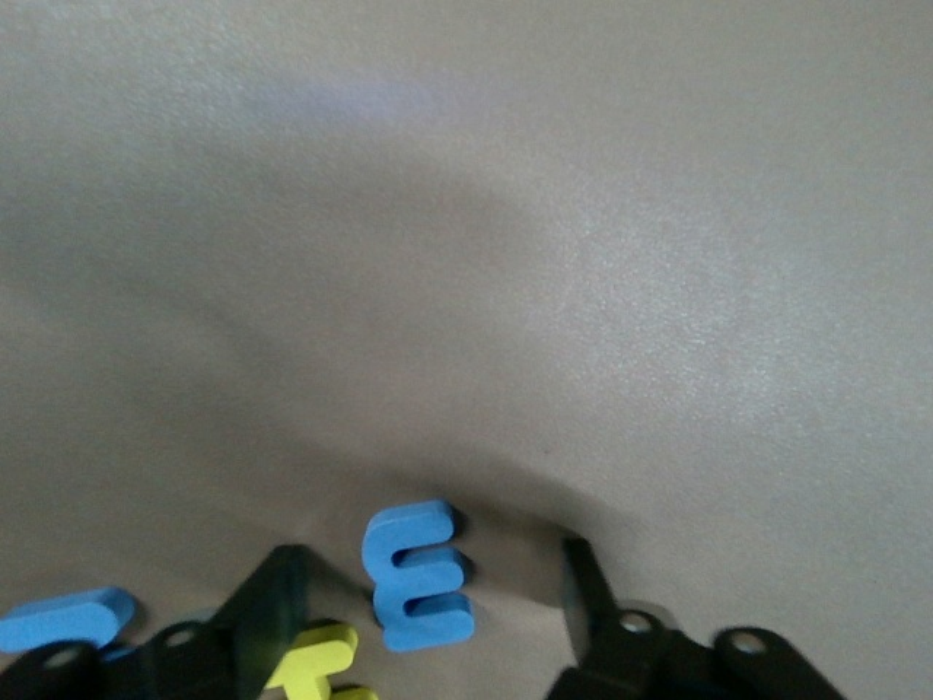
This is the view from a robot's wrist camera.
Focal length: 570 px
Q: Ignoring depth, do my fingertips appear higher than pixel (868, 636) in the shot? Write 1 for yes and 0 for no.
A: 1
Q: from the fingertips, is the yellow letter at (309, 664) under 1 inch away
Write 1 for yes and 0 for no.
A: 0
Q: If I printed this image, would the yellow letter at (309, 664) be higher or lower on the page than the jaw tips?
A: lower
